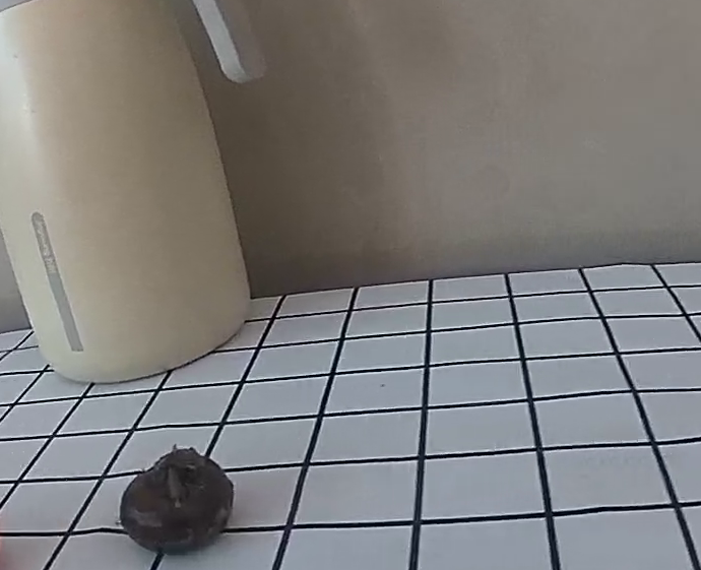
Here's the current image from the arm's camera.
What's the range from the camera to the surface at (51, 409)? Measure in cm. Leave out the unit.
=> 39.8
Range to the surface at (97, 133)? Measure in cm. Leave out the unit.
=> 37.2
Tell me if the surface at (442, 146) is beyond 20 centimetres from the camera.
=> yep
